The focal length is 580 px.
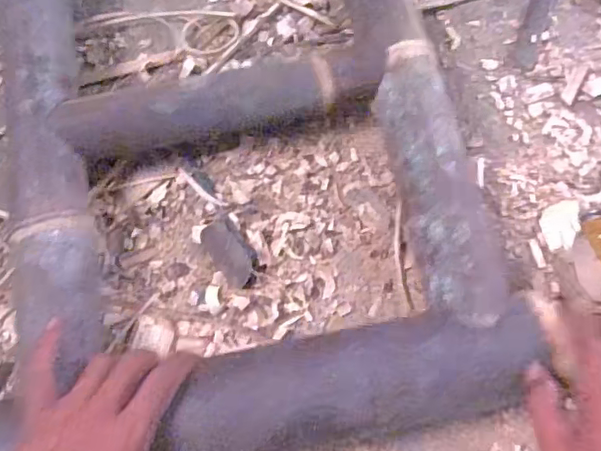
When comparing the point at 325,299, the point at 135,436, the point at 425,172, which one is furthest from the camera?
the point at 325,299

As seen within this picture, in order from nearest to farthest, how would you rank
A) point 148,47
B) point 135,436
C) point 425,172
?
point 135,436 → point 425,172 → point 148,47

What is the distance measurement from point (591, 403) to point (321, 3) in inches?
17.04

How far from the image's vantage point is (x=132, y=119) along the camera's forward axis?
524 mm

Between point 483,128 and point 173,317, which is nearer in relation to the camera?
point 173,317

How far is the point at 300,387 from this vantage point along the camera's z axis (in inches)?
17.65

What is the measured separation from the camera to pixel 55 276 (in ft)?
1.50

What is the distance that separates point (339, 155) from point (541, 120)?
0.20 metres

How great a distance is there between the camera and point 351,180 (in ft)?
1.85

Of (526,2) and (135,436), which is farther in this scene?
(526,2)

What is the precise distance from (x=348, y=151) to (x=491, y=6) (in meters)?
0.23

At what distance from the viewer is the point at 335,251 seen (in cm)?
54.9

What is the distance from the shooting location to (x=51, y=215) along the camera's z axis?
0.47m

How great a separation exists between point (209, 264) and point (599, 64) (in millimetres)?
445

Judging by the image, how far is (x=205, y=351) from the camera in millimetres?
518

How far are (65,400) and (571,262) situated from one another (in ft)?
1.43

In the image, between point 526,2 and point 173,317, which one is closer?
point 173,317

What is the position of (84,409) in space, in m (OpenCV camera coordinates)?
(-0.149, 0.124, 0.413)

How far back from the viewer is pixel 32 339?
452 mm

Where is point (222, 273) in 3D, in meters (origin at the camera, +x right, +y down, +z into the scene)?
(-0.071, 0.042, 0.536)

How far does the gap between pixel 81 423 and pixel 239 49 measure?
37.1 cm

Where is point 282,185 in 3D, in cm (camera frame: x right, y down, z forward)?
(-1.8, -4.0, 56.0)

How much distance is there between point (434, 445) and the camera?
0.53m
